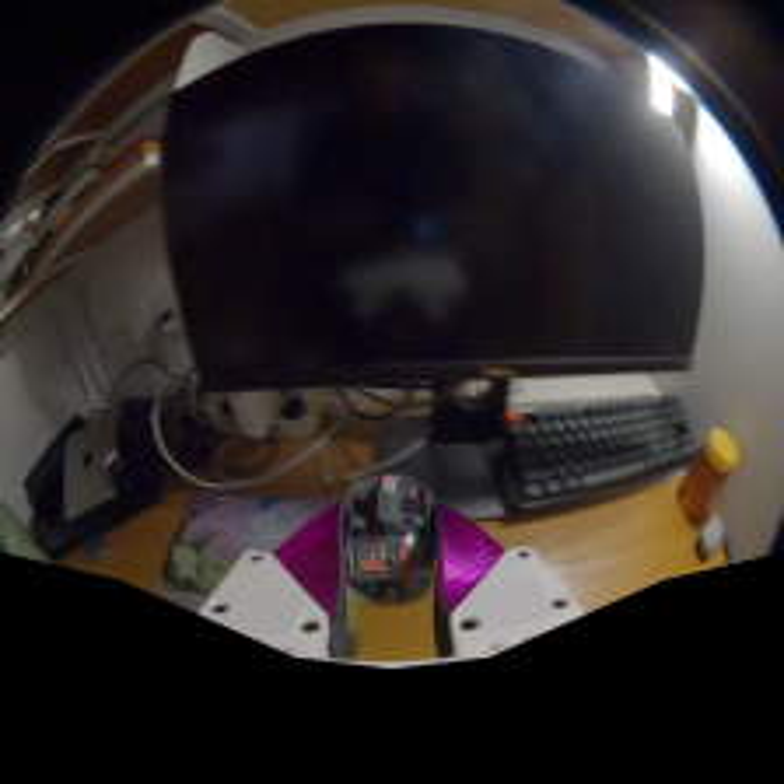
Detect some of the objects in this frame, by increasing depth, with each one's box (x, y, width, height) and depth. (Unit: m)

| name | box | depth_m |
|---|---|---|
| black keyboard | [508, 396, 185, 112] | 0.321 |
| small white object | [228, 392, 56, 46] | 0.410 |

